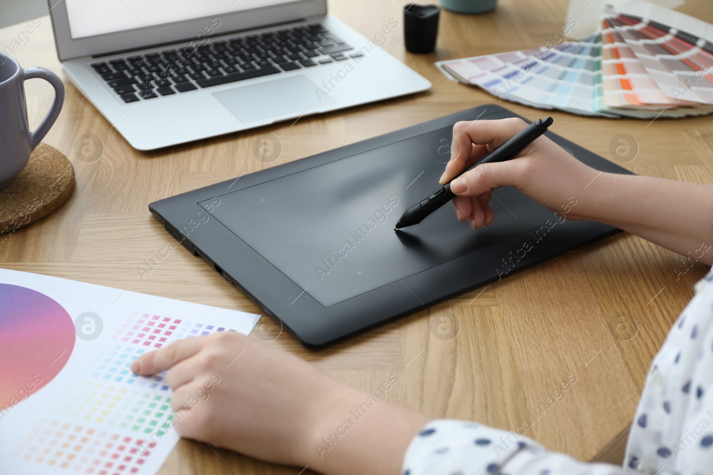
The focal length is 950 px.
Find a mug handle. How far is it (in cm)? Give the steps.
Position in the image: (55, 104)
Edges: (34, 149), (47, 69)
Size in pixels = sqrt((47 - 34)**2 + (149 - 69)**2) = 81 px
True size ~ 6.6 cm
Distance = focal length * true size / size in pixels = 950 * 6.6 / 81 = 77.4 cm
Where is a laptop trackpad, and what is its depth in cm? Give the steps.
Position in the image: (273, 99)
Edges: (222, 103), (333, 98)
Size in pixels = sqrt((333 - 222)**2 + (103 - 98)**2) = 111 px
True size ~ 10.7 cm
Distance = focal length * true size / size in pixels = 950 * 10.7 / 111 = 91.6 cm
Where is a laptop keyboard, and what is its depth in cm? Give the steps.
Position in the image: (221, 61)
Edges: (105, 80), (360, 53)
Size in pixels = sqrt((360 - 105)**2 + (80 - 53)**2) = 256 px
True size ~ 25.7 cm
Distance = focal length * true size / size in pixels = 950 * 25.7 / 256 = 95.4 cm
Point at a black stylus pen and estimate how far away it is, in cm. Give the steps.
Position in the image: (489, 158)
Edges: (395, 228), (552, 118)
Size in pixels = sqrt((552 - 395)**2 + (228 - 118)**2) = 192 px
True size ~ 14.7 cm
Distance = focal length * true size / size in pixels = 950 * 14.7 / 192 = 72.7 cm
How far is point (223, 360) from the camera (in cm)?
60.1
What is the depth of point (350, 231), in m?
0.72
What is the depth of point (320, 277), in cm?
67.9
